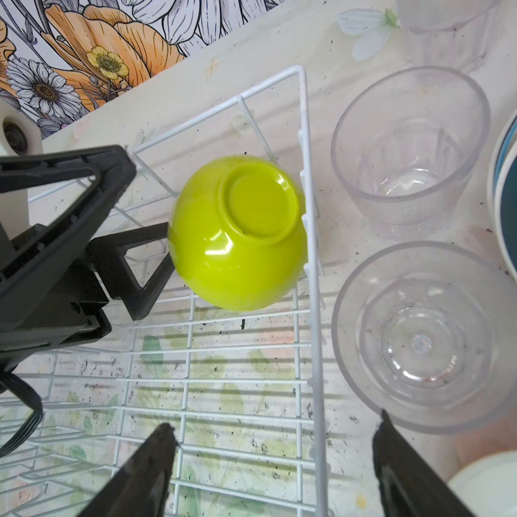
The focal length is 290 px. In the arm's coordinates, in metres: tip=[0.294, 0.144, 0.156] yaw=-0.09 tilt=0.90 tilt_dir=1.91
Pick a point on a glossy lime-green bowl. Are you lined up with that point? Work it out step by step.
Glossy lime-green bowl: pixel (234, 250)
Spot straight below the gripper: (361, 404)
Offset right in the picture ≈ -0.042 m
Offset up in the picture ≈ 0.084 m
Picture right, in the arm's axes = (cos(yaw), sin(yaw)) = (cos(-0.09), sin(-0.09)) = (0.996, -0.090)
Picture up, in the arm's axes = (-sin(yaw), cos(yaw)) = (0.090, 0.996)
Move = offset right × picture right + offset up × picture up = -0.042 × (0.996, -0.090) + 0.084 × (0.090, 0.996) = (-0.034, 0.087) m
New position = tip + move = (0.294, 0.144) + (-0.034, 0.087) = (0.260, 0.231) m
Distance to move = √((-0.034)² + 0.087²) = 0.093 m
Lined up (within 0.02 m)? 0.093 ≥ 0.02, so no
